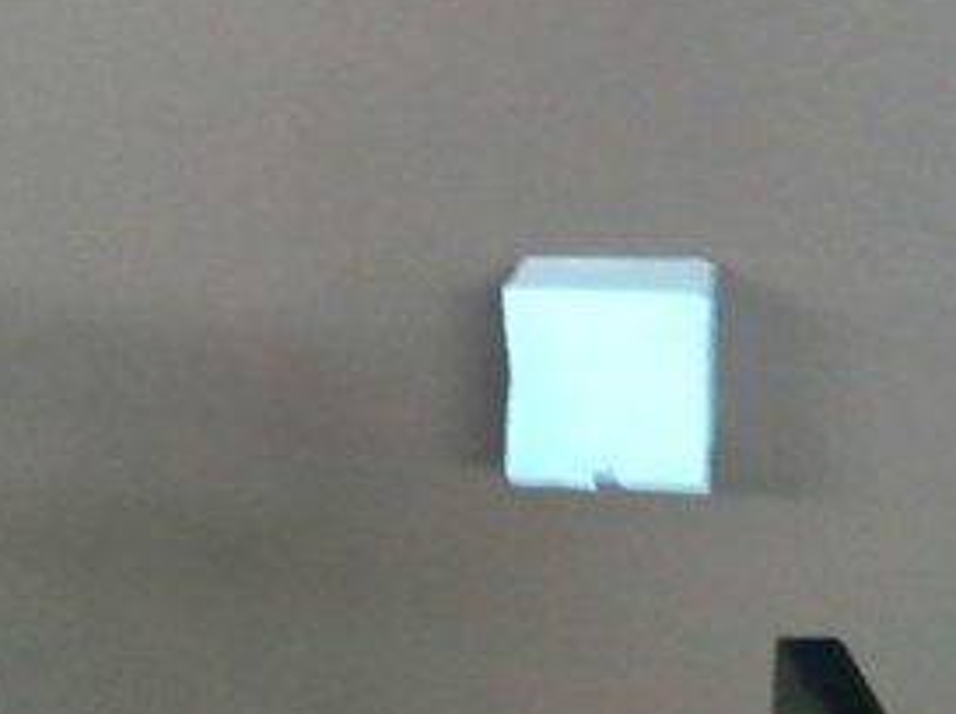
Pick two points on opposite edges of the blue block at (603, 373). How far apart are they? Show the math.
Real size ≈ 5.9 cm
Opposite edges: (510, 371), (713, 377)
Size in the image = √((713 - 510)² + (377 - 371)²) = 203 px
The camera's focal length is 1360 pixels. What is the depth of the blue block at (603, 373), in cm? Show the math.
Depth = focal length · real size / size in the image = 1360 · 5.9 / 203 = 39.5 cm
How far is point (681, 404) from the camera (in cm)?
39.5
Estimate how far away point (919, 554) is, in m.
0.451
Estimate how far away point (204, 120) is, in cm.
48.1
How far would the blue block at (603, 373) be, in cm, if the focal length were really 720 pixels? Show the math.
Depth = focal length · real size / size in the image = 720 · 5.9 / 203 = 20.9 cm
